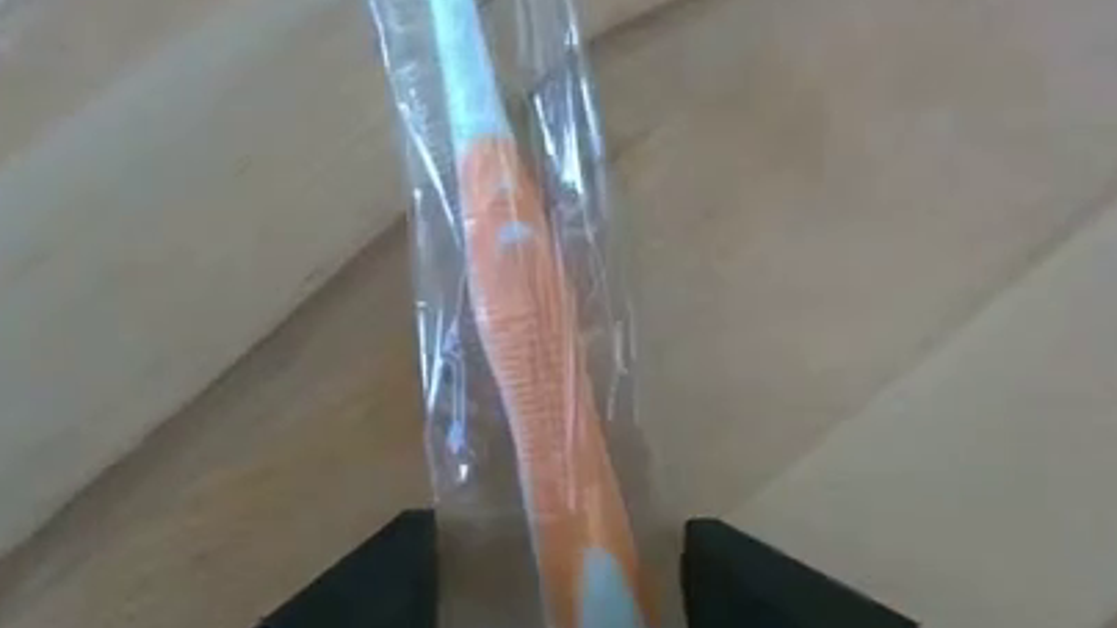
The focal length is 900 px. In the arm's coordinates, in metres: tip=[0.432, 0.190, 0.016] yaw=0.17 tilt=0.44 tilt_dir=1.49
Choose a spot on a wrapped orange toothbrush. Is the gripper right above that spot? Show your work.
Wrapped orange toothbrush: pixel (523, 330)
Spot straight below the gripper: (563, 551)
Gap right in the picture ≈ -0.007 m
Gap up in the picture ≈ 0.026 m
Picture right, in the arm's axes = (cos(yaw), sin(yaw)) = (cos(0.17), sin(0.17)) = (0.986, 0.169)
Picture up, in the arm's axes = (-sin(yaw), cos(yaw)) = (-0.169, 0.986)
Move = gap right · picture right + gap up · picture up = -0.007 · (0.986, 0.169) + 0.026 · (-0.169, 0.986) = (-0.011, 0.024) m
Target = tip + move = (0.432, 0.190) + (-0.011, 0.024) = (0.421, 0.214) m
Length of the move = √((-0.011)² + 0.024²) = 0.026 m
Lined up (within 0.02 m)? 0.026 ≥ 0.02, so no
